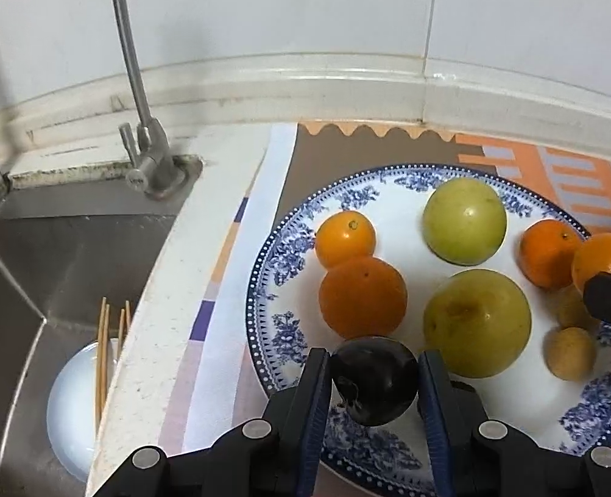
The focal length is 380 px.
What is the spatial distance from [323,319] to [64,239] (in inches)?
11.08

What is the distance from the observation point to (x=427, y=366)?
0.10 meters

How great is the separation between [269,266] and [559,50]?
1.023 ft

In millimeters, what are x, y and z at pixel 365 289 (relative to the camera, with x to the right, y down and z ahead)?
(25, 17, 156)

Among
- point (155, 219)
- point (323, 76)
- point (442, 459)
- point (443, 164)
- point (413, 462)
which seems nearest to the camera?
point (442, 459)

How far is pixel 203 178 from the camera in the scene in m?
0.28

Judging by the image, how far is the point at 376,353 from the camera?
11.1 cm

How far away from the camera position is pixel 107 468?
14.0 cm

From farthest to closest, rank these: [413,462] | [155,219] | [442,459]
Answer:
[155,219], [413,462], [442,459]

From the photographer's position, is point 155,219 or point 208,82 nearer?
point 155,219

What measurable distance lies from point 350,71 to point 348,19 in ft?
0.16

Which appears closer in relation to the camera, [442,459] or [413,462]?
[442,459]

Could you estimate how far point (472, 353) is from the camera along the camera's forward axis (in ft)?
0.44

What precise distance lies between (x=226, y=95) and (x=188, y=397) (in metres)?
0.27

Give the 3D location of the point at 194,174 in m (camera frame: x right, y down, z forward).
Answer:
(-0.092, -0.060, 0.294)

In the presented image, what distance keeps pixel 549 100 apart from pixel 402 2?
16.6cm

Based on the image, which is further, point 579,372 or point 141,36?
point 141,36

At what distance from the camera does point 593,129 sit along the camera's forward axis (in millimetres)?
279

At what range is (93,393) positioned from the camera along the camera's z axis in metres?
0.30

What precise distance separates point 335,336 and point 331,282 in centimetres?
2.9

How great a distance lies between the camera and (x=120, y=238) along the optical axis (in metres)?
0.29

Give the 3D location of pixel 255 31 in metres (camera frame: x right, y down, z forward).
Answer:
(-0.051, -0.189, 0.290)

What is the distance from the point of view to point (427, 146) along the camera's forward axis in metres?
0.28
